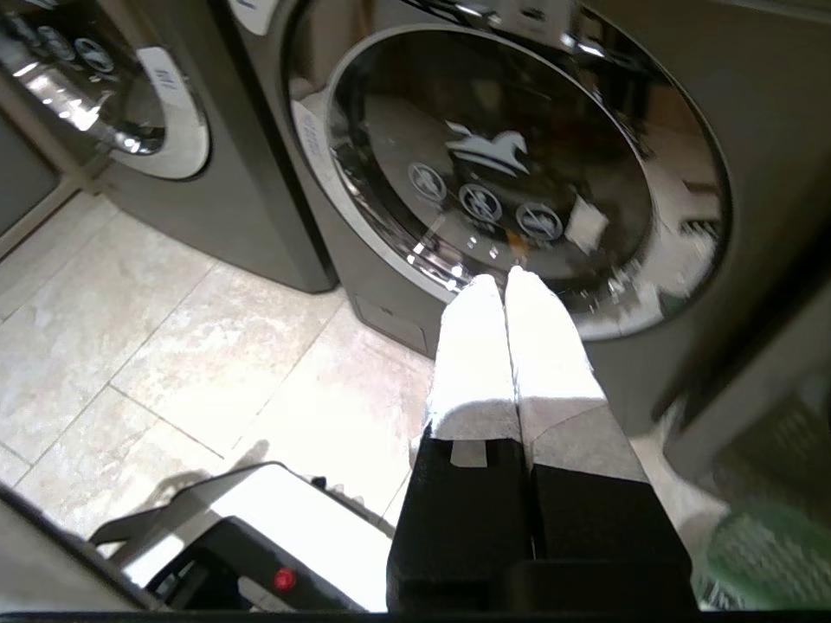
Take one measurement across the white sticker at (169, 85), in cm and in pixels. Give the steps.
Actual size ≈ 9.3 cm
Endpoints: (150, 47), (181, 107)
Size in pixels = √((181 - 150)² + (107 - 47)²) = 68 px
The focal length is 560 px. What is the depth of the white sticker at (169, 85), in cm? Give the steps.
Distance from the camera = focal length · actual size / size in pixels = 560 · 9.3 / 68 = 76.6 cm
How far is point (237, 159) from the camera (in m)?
0.926
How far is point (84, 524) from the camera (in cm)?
106.6
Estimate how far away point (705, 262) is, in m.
0.580
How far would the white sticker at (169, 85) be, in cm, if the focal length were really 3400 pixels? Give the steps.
Distance from the camera = focal length · actual size / size in pixels = 3400 · 9.3 / 68 = 465.0 cm
